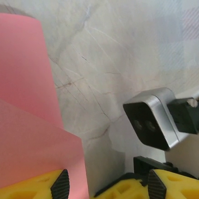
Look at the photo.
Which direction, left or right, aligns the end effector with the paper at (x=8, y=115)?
Left
